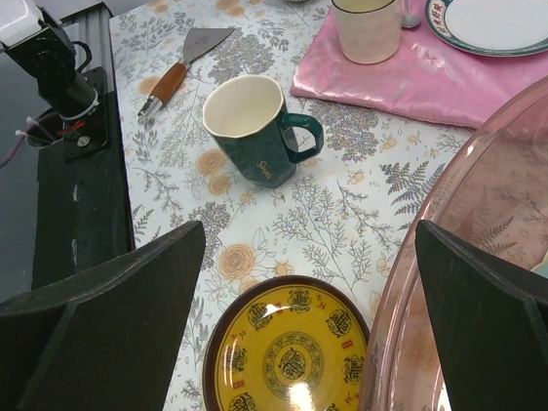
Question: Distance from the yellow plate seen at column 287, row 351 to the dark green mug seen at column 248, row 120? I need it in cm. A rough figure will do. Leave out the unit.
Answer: 22

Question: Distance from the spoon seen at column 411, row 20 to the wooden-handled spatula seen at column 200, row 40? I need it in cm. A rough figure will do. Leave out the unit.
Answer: 34

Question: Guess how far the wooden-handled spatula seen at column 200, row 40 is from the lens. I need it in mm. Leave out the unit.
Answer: 642

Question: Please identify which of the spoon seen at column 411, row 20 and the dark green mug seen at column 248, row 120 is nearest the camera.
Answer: dark green mug

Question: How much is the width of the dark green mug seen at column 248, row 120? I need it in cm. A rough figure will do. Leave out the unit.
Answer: 8

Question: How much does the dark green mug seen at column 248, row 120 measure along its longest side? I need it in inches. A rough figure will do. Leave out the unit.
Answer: 5

